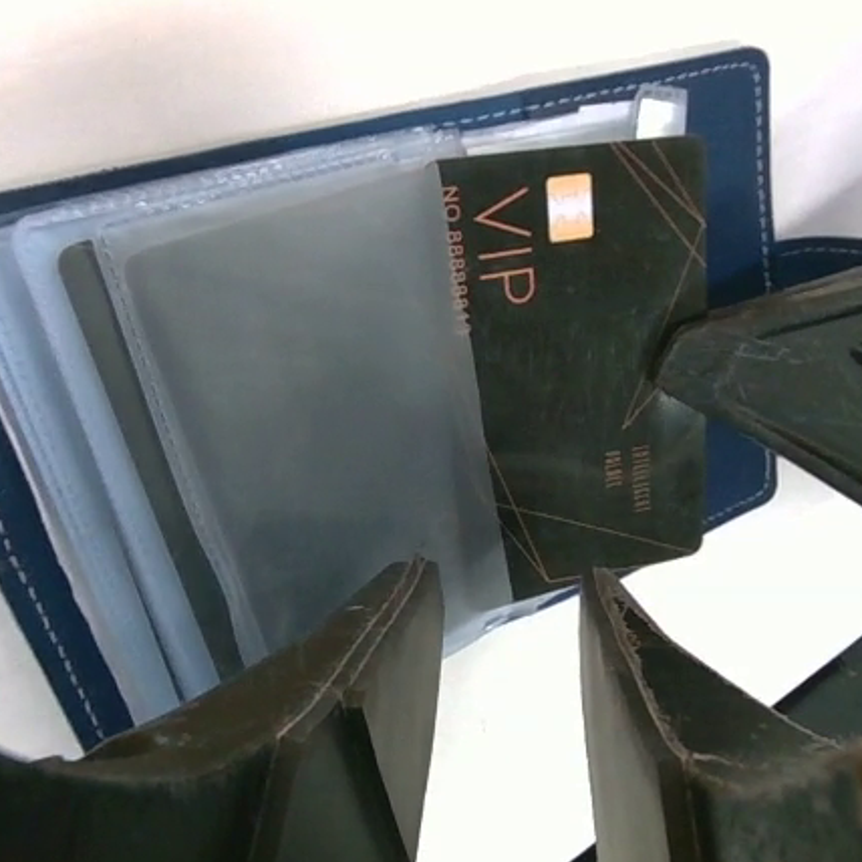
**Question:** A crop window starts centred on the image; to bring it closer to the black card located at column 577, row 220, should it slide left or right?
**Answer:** right

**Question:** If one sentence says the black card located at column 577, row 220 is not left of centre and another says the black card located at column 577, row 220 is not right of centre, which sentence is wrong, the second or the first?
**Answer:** the second

